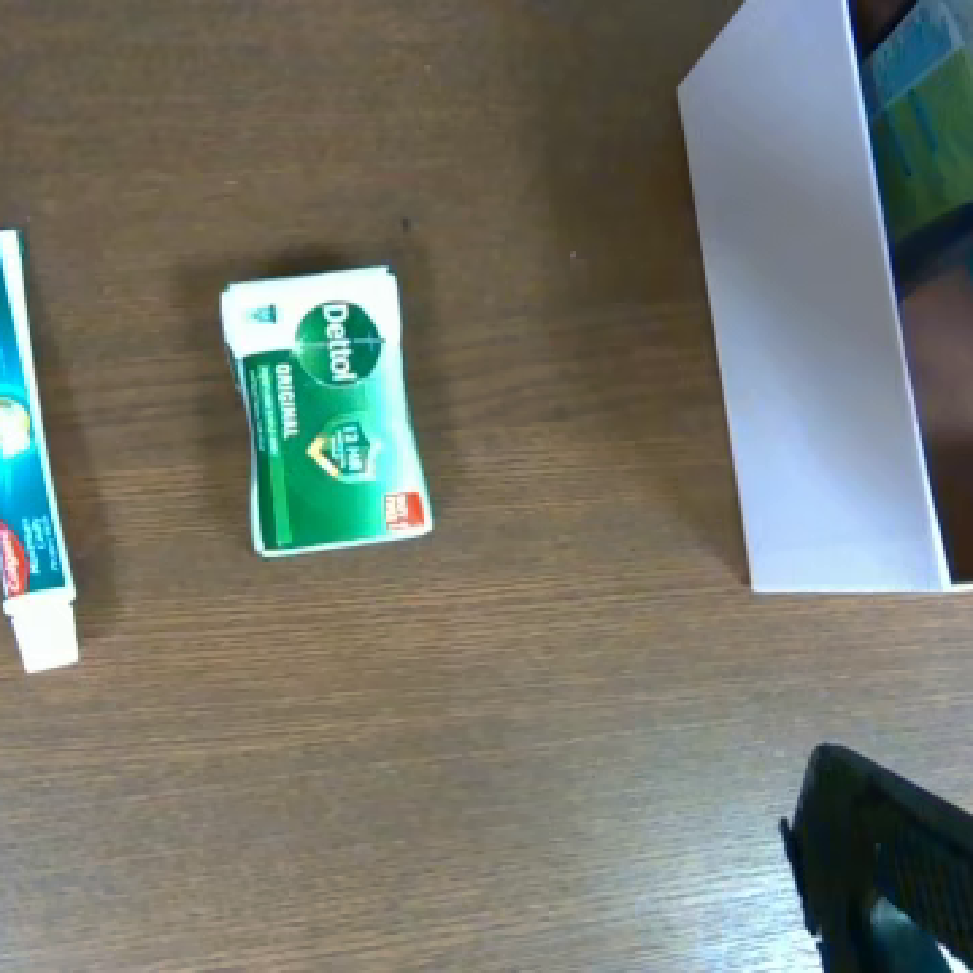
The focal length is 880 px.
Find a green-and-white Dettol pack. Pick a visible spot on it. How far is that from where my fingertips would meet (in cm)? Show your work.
Where the fingertips would meet: at (369, 798), depth ≈ 9.5 cm
Green-and-white Dettol pack: at (312, 325), depth ≈ 27.3 cm
Forward = object depth − fingertip depth = 27.3 − 9.5 = 17.8 cm
Right of the fingertips ≈ -1.9 cm
Down from the fingertips ≈ -8.4 cm
Distance = √(forward² + right² + down²) = √(17.8² + (-1.9)² + (-8.4)²) = 19.8 cm
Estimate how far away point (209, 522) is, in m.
0.292
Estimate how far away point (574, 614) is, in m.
0.300
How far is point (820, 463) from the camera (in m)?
0.258
